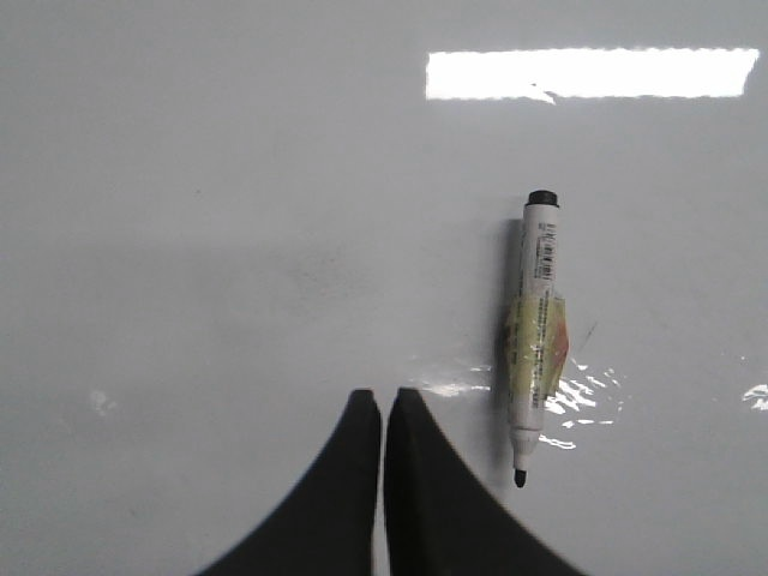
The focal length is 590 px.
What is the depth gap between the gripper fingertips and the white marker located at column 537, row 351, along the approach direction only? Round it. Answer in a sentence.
The axial distance from the jaws to the white marker located at column 537, row 351 is 12 cm.
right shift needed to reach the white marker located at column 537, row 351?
yes
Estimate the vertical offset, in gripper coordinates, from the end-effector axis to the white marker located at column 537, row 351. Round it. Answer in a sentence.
The TCP, moving up or down in the end effector's frame to center on the white marker located at column 537, row 351, needs to go 5 cm down.
